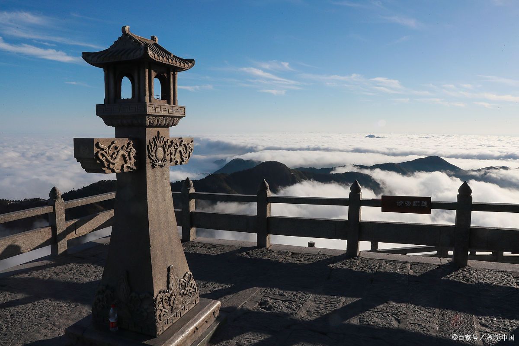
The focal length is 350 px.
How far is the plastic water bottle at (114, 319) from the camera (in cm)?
457.0
